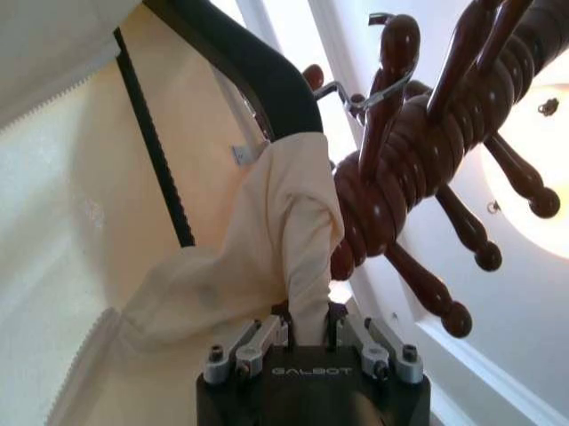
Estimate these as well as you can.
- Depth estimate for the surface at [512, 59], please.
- 33.4 cm.
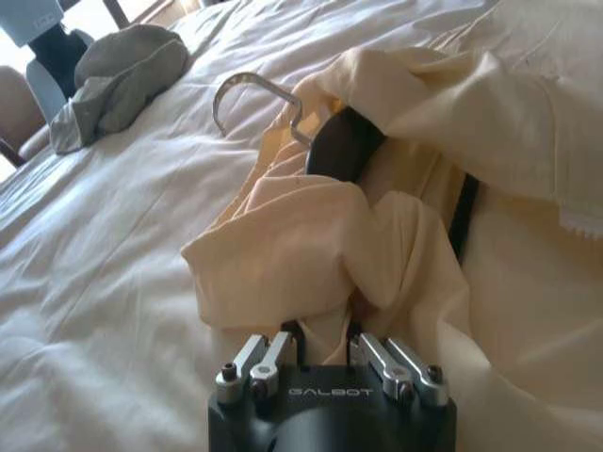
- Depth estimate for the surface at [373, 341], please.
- 15.5 cm.
